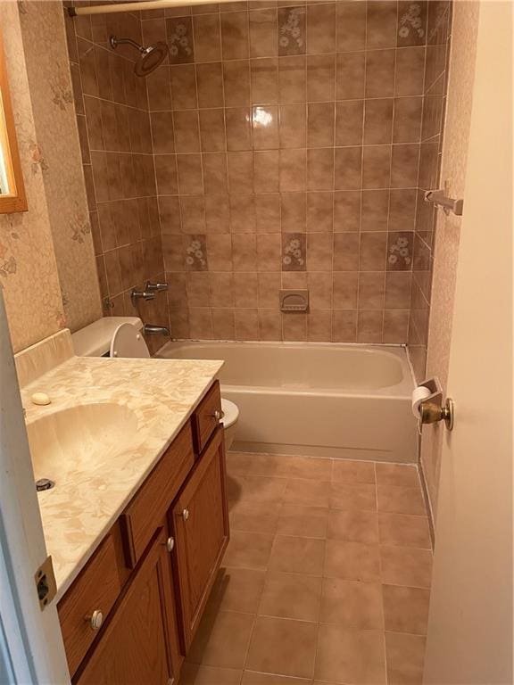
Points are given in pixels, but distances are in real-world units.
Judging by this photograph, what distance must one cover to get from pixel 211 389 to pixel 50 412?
1.49 feet

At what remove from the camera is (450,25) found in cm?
200

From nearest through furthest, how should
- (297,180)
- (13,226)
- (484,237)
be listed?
1. (484,237)
2. (13,226)
3. (297,180)

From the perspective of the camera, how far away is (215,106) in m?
2.93

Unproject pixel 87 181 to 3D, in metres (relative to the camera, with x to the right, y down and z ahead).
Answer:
(-0.76, -0.72, 2.27)

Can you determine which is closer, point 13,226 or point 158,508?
point 158,508

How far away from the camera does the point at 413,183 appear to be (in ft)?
9.45

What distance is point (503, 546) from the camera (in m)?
0.62

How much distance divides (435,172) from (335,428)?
1.33 m

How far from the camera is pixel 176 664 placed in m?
1.32

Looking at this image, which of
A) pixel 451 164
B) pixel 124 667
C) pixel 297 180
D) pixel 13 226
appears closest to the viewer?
pixel 124 667

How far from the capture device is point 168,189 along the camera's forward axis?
314cm

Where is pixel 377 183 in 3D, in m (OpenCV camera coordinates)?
(0.69, -0.92, 2.91)

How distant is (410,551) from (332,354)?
4.79ft

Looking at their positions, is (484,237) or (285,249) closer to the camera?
(484,237)

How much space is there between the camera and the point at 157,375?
5.01 feet

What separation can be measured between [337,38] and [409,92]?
0.48 metres

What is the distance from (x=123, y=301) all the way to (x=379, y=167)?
1.62m

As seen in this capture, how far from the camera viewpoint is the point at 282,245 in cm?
312

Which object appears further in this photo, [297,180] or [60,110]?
[297,180]

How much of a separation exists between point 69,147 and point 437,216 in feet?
5.04

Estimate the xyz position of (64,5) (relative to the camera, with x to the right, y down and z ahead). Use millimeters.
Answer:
(-800, -1401, 2102)

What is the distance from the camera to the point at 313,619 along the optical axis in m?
1.70
